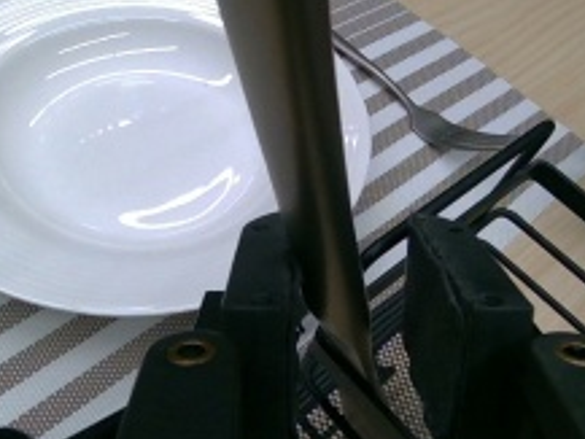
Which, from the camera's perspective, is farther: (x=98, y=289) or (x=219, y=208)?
(x=219, y=208)

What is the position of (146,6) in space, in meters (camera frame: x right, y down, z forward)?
(-0.079, -0.115, 0.321)

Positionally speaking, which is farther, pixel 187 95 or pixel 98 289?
pixel 187 95

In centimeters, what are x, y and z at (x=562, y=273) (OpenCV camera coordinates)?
(13.7, 2.7, 29.3)

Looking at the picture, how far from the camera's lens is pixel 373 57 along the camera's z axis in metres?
0.37

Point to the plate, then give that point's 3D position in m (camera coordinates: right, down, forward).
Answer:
(68, 114), at (-0.112, -0.052, 0.296)

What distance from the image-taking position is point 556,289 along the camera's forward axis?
287 millimetres

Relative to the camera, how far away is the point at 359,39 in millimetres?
379

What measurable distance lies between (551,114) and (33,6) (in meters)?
0.30

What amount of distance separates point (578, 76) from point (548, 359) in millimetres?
380

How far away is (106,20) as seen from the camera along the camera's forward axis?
31.3 cm

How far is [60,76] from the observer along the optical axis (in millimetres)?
303

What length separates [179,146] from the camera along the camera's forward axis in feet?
0.97

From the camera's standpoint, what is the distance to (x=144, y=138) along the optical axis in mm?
295

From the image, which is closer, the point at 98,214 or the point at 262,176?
the point at 98,214

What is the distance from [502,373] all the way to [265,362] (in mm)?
31

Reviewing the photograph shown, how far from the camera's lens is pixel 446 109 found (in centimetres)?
35.2

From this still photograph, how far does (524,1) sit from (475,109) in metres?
0.14
